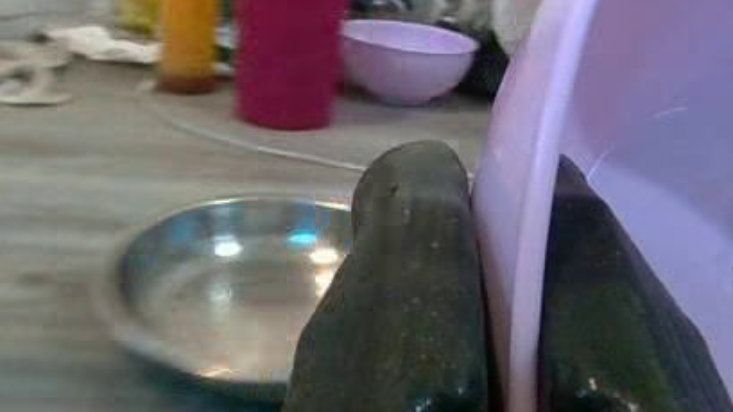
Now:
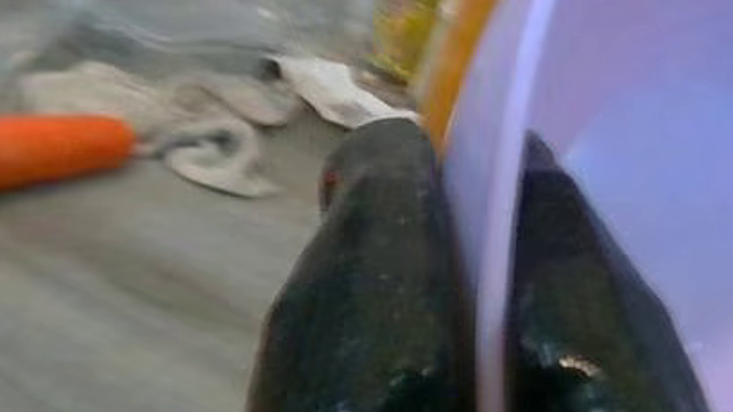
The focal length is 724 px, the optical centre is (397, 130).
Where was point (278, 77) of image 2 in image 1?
[48, 40]
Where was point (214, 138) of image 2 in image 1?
[13, 76]
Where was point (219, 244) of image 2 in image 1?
[44, 128]
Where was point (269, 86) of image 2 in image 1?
[43, 46]
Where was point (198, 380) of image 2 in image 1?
[60, 176]
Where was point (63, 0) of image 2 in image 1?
out of view
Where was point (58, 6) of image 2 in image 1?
out of view
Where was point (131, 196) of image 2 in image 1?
out of view
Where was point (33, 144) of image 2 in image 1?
out of view
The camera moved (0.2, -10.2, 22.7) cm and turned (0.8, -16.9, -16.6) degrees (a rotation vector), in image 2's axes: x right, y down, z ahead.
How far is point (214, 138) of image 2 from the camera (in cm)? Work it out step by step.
Match in image 1: (13, 76)
Lens distortion: small
Corrected for the turn = (13, 76) rotated by (-0.8, 16.9, 16.6) degrees = (279, 23)
Parallax in y = 23 − 138 = -115 px
Pixels from centre = 23 − 130 = -107 px
Depth = (focal length × move down − pixels from centre × move ahead) / parallax = (724 × (-10.2) − (-107) × 22.7) / (-115) = (-7384.8 − (-2428.9)) / (-115) = -4955.9 / (-115) = 43.1 cm
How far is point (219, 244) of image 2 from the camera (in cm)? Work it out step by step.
Match in image 1: (44, 128)
Lens distortion: small
Corrected for the turn = (44, 128) rotated by (-0.8, 16.9, 16.6) degrees = (291, 75)
Parallax in y = 75 − 244 = -169 px
Pixels from centre = 75 − 130 = -55 px
Depth = (focal length × move down − pixels from centre × move ahead) / parallax = (724 × (-10.2) − (-55) × 22.7) / (-169) = (-7384.8 − (-1248.5)) / (-169) = -6136.3 / (-169) = 36.3 cm
